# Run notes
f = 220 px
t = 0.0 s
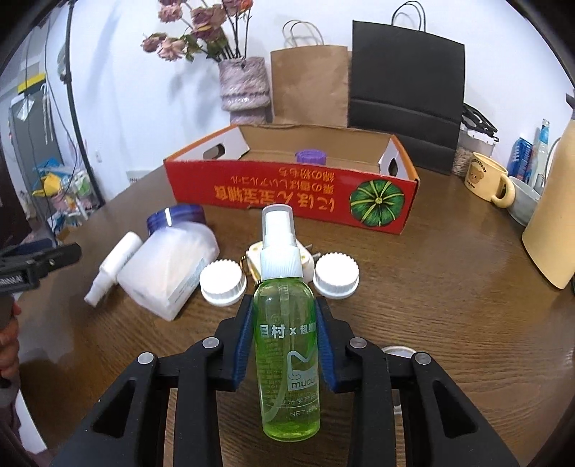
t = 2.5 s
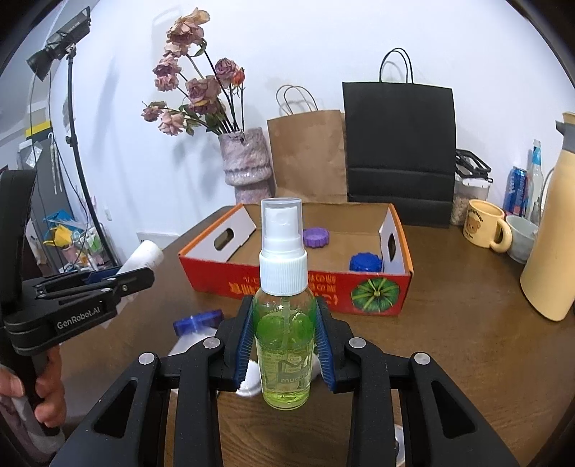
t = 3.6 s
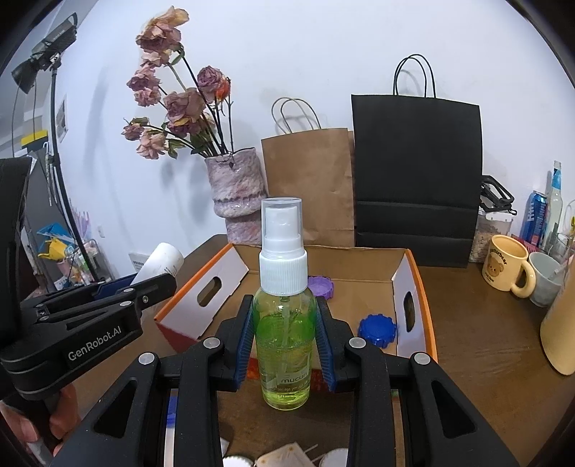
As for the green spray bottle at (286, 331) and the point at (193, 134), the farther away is the point at (193, 134).
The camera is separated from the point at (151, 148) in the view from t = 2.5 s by 765 millimetres.
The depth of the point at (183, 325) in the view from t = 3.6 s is 279 millimetres.
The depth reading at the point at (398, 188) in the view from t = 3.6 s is 350 millimetres.
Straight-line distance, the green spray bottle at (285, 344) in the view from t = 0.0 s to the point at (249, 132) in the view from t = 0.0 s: 446 millimetres.
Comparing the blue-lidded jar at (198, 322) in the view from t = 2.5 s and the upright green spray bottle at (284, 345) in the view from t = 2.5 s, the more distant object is the blue-lidded jar.
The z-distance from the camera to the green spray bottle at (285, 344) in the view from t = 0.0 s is 94 millimetres.
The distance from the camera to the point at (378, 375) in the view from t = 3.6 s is 54 millimetres.
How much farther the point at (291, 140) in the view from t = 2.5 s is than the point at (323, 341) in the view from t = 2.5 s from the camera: 443 millimetres.
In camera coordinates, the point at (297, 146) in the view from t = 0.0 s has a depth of 421 millimetres.
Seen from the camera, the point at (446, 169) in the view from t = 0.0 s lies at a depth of 379 millimetres.
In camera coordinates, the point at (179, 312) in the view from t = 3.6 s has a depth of 279 millimetres.
